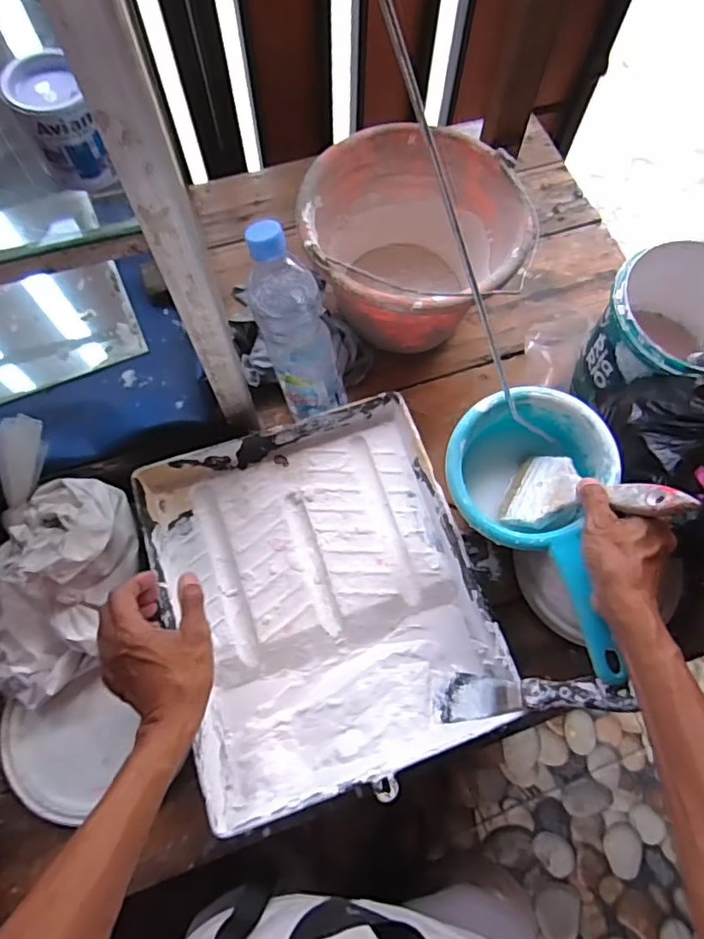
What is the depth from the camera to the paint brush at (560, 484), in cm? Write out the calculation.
Edges: (503, 501), (699, 501)
Actual span parallel to the image plane ≈ 16.9 cm
Span in pixels = 699 - 503 = 196 px
Focal length ≈ 570 px
Distance from the camera = focal length · actual span / span in pixels = 570 · 16.9 / 196 = 49.1 cm
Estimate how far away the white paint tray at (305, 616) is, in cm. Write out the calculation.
Edges: (258, 435), (375, 784)
Actual span parallel to the image plane ≈ 37.3 cm
Span in pixels = √((375 - 258)² + (784 - 435)²) = 368 px
Distance from the camera = focal length · actual span / span in pixels = 570 · 37.3 / 368 = 57.8 cm
